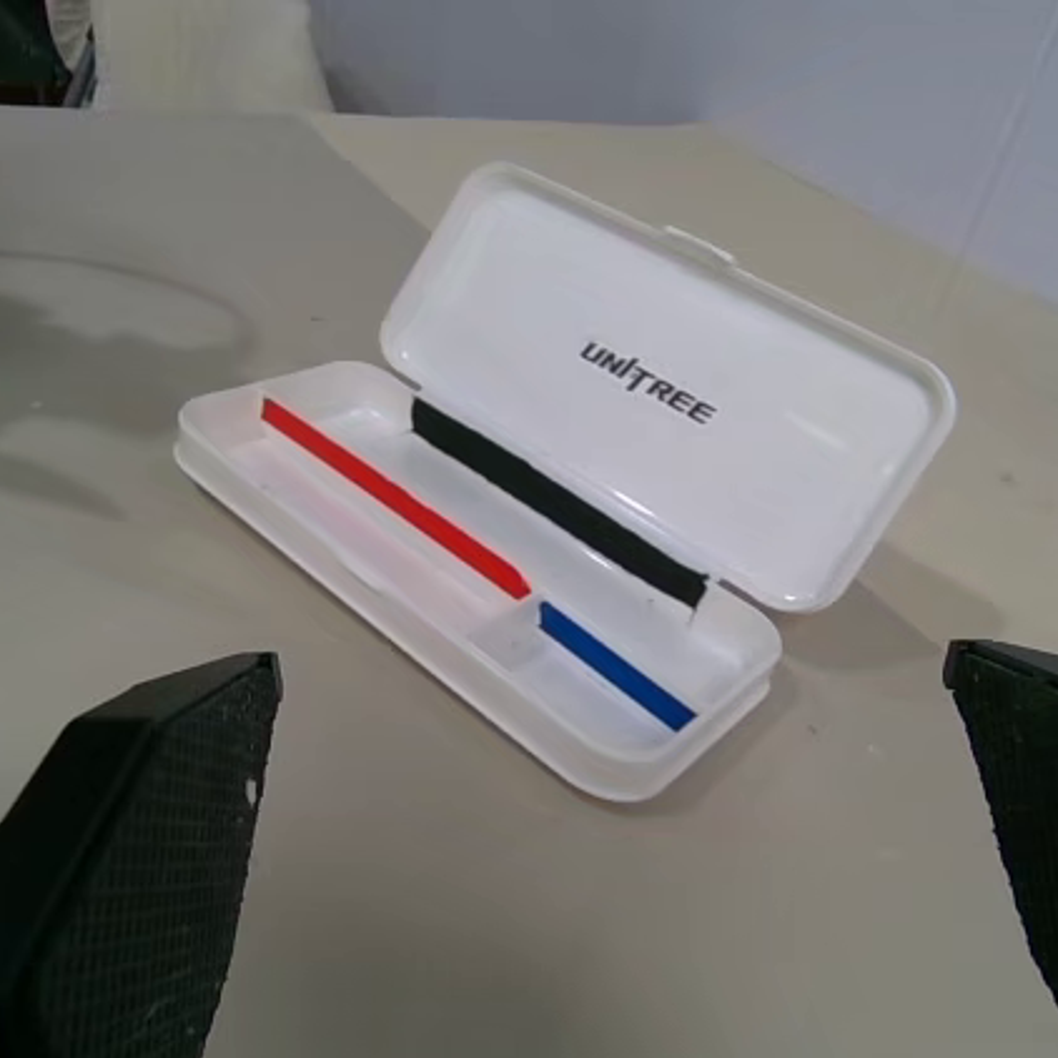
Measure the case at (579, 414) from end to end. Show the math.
Actual span: about 16.2 cm
Edges: (401, 644), (710, 247)
Span in the image = sqrt((710 - 401)^2 + (644 - 247)^2) = 503 px
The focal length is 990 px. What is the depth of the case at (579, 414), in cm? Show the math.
Distance = focal length * actual span / span in the image = 990 * 16.2 / 503 = 31.9 cm
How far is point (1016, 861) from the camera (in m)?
0.088
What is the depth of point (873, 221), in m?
0.740
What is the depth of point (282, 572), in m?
0.309
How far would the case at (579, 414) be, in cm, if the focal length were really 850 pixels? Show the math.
Distance = focal length * actual span / span in the image = 850 * 16.2 / 503 = 27.4 cm
